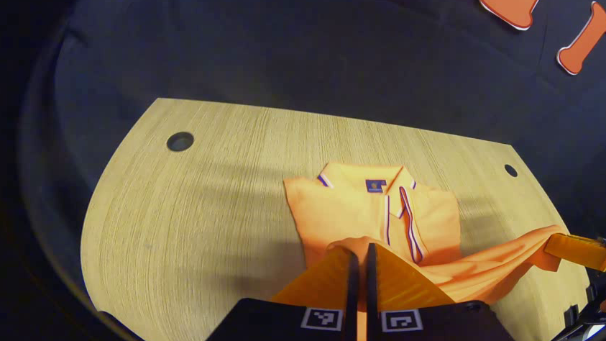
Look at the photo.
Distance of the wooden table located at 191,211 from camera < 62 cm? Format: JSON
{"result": true}

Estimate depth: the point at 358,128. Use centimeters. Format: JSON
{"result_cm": 50}

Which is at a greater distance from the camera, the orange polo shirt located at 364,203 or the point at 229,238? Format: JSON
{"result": "orange polo shirt located at 364,203"}

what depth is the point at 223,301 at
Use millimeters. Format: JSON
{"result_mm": 239}

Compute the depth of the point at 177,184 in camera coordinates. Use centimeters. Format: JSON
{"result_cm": 36}

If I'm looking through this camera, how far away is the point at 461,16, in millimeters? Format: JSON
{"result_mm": 236}

